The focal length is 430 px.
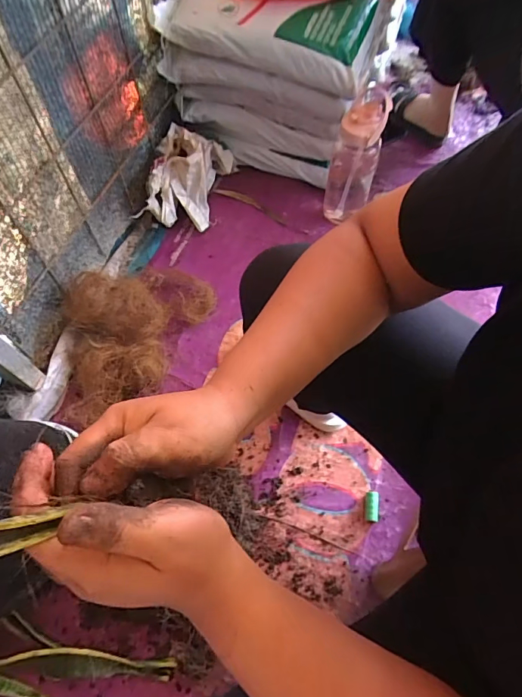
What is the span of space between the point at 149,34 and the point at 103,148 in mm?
274

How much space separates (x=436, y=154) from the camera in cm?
122.4

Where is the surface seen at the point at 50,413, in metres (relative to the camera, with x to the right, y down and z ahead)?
(-0.421, 0.129, 0.858)

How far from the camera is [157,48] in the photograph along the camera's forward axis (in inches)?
38.33

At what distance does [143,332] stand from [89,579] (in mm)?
714

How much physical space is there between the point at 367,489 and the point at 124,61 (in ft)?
3.286

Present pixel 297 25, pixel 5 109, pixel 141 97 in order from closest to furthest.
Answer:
pixel 5 109 → pixel 297 25 → pixel 141 97

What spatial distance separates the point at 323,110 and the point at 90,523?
1.029 meters

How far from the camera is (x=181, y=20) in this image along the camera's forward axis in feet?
2.989

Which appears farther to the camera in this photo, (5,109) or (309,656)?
(5,109)

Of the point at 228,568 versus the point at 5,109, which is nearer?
the point at 228,568

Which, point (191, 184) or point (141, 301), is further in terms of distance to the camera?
point (191, 184)

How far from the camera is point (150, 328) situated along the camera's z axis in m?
0.896

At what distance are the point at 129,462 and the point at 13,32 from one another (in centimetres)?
74.2

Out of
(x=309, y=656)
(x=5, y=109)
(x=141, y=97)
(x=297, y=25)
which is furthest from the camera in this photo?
(x=141, y=97)

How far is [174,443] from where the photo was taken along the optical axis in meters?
0.250

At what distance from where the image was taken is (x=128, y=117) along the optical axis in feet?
3.239

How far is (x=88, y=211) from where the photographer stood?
0.944 m

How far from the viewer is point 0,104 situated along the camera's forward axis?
2.176 feet

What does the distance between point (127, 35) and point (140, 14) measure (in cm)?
5.9

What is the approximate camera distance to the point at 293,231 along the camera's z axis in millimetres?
1136

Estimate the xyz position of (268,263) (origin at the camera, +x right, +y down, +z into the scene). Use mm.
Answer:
(9, -100, 506)

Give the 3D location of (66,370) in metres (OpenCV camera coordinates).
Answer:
(-0.402, 0.044, 0.885)
